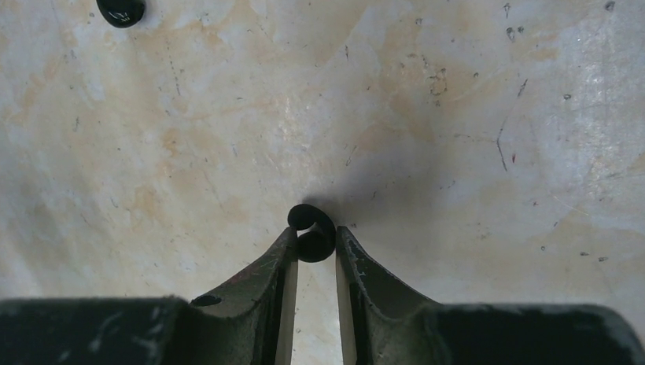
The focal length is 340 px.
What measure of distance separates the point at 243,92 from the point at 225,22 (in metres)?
0.029

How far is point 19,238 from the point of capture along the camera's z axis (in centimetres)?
28.1

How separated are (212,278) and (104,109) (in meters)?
0.113

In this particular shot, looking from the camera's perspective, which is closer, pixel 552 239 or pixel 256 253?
pixel 552 239

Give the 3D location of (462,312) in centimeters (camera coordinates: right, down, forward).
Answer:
(1.4, 1.3, 3.3)

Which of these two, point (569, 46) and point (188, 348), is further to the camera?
point (569, 46)

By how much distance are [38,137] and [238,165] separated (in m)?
0.156

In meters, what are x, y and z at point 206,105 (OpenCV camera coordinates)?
(-0.055, -0.036, 0.161)

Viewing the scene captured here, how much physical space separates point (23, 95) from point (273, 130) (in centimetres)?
17.9

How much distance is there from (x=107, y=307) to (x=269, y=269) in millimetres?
63

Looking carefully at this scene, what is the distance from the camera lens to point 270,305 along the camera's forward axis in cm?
7.7

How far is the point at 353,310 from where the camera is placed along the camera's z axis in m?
0.085

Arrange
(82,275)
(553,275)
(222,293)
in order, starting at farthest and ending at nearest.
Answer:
1. (82,275)
2. (553,275)
3. (222,293)

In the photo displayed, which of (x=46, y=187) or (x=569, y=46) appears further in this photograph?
(x=46, y=187)

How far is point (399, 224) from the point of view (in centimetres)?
14.3

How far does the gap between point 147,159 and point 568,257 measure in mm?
203

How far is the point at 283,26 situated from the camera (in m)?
0.134

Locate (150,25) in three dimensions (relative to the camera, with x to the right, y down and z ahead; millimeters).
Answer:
(-80, -73, 158)

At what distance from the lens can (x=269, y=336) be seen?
0.075 m

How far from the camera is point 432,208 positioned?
5.33 inches

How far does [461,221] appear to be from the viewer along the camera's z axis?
0.133 m

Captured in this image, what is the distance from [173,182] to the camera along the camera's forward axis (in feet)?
0.616

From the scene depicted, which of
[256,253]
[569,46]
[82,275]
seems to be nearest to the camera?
[569,46]
